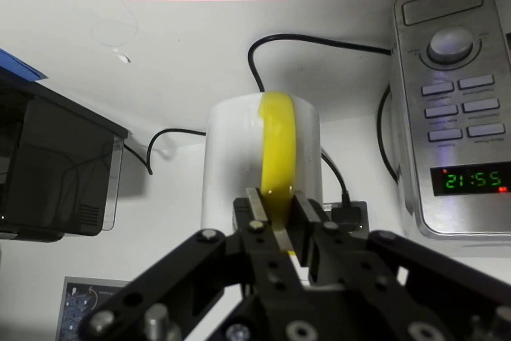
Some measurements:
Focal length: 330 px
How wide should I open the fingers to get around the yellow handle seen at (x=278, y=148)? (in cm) About 1.6 cm
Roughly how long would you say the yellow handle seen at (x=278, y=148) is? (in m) About 0.072 m
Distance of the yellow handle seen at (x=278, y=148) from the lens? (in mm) About 159 mm
